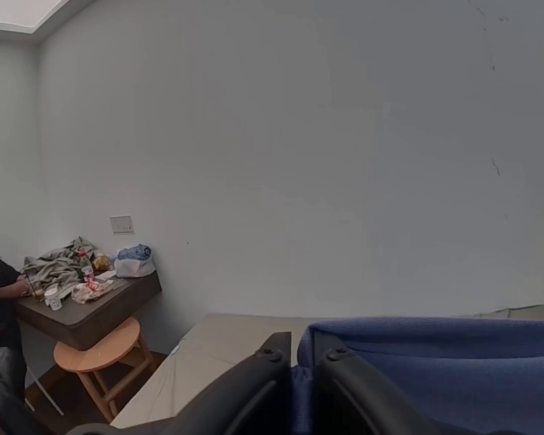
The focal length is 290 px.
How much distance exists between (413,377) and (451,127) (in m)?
1.02

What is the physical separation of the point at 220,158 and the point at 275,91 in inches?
14.03

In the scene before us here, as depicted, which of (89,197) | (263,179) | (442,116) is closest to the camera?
(442,116)

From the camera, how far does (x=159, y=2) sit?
1.08m

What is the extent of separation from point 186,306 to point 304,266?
0.71 meters

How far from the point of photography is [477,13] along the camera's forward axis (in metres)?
0.70

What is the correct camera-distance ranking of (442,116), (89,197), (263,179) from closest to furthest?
(442,116)
(263,179)
(89,197)

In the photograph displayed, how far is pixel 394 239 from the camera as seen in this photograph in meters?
1.04

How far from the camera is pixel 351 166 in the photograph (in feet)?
3.35

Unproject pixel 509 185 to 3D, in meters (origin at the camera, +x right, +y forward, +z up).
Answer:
(0.902, 0.837, 0.125)

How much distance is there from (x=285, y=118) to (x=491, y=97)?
2.620ft

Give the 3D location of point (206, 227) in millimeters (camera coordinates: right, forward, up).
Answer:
(-300, 1286, -46)

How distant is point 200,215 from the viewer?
50.42 inches

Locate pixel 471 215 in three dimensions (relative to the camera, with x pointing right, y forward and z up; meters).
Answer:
(0.757, 0.917, 0.005)

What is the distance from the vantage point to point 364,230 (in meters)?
1.07

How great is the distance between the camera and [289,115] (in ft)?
3.44

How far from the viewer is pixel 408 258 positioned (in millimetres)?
1038

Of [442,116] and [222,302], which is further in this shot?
[222,302]

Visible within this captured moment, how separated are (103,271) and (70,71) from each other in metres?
1.23

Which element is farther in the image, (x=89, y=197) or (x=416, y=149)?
(x=89, y=197)

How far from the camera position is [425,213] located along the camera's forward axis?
97.6 cm

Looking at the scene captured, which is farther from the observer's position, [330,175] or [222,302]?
[222,302]

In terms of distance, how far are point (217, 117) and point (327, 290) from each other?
86.3 cm
